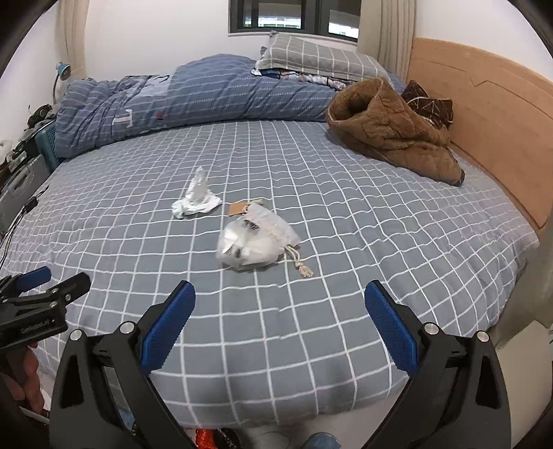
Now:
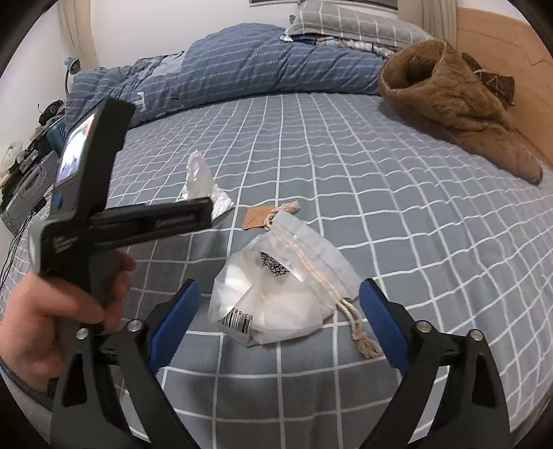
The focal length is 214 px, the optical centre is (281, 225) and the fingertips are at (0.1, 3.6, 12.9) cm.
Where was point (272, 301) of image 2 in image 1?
[251, 243]
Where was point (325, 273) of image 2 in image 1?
[278, 232]
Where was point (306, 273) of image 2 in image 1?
[268, 231]
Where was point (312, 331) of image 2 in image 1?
[273, 261]
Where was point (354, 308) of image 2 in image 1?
[295, 251]
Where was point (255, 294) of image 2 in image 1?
[242, 240]
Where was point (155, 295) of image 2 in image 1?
[173, 255]
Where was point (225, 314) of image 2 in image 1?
[227, 250]
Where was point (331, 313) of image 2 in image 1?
[282, 252]
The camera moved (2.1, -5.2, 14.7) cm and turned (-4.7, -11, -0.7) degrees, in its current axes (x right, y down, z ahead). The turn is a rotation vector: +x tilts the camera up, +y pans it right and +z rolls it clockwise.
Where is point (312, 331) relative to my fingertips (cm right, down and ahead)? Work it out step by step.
Same point in image 1: (273, 261)
Lens distortion: too large to triangulate
Estimated depth: about 14.0 cm
Right of the camera: about 2.3 cm
Down from the camera: about 7.7 cm
From the fingertips = (right, down, depth) - fingertips = (2.3, 7.7, 14.0) - (0.1, 3.6, 12.9) = (2.2, 4.1, 1.1) cm
Would the fingertips close on that exact spot? no
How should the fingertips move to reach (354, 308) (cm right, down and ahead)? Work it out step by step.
Same point in image 1: (295, 251)
Lens distortion: too large to triangulate
Estimated depth: about 15.5 cm
Right of the camera: about 5.9 cm
Down from the camera: about 6.7 cm
From the fingertips = (right, down, depth) - fingertips = (5.9, 6.7, 15.5) - (0.1, 3.6, 12.9) = (5.8, 3.1, 2.6) cm
Would the fingertips close on that exact spot? no
